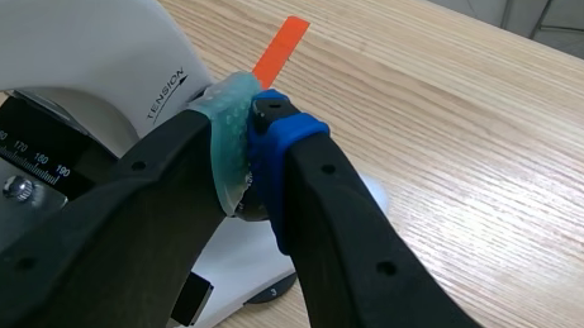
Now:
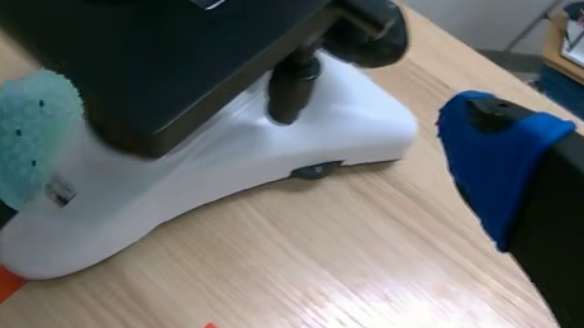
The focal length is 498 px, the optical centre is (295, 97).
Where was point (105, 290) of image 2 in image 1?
out of view
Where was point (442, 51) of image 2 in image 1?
[424, 33]
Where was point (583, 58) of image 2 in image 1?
out of view
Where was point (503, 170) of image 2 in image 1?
on the gripper
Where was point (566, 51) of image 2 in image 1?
out of view
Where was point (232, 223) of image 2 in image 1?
out of view
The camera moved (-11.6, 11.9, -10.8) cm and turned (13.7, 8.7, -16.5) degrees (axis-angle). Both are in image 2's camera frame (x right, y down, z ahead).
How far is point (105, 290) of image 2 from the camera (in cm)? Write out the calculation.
In image 1: out of view, so can't triangulate
Depth by eye ≈ 30.2 cm
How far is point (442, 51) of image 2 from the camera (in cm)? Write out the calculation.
In image 1: (424, 33)
Lens distortion: small
With the camera's turn undone = (424, 33) rotated by (-13.7, -8.7, 16.5) degrees = (342, 179)
Parallax in y = 179 − 51 = 128 px
Pixels from centre = 179 − 97 = 82 px
Depth = (focal length × move down − pixels from centre × move ahead) / parallax = (498 × 11.9 − 82 × (-10.8)) / 128 = (5926.2 − (-885.6)) / 128 = 6811.8 / 128 = 53.2 cm
